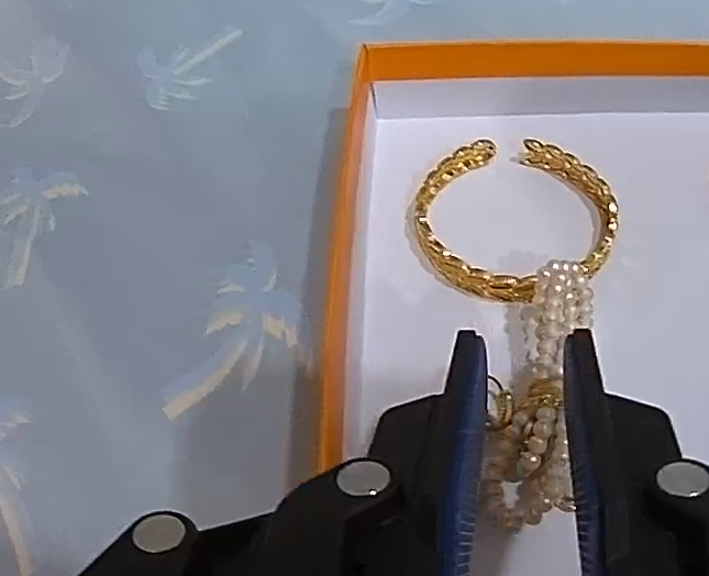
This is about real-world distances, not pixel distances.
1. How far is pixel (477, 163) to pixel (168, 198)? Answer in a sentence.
They're about 10.3 centimetres apart.
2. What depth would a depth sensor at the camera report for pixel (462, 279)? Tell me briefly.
Depth: 18.5 centimetres.
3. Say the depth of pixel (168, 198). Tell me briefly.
Around 22.0 centimetres.
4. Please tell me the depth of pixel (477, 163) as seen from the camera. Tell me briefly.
Depth: 20.8 centimetres.
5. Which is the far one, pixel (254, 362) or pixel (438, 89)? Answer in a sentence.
It's pixel (438, 89).
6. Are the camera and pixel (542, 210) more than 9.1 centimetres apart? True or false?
True.
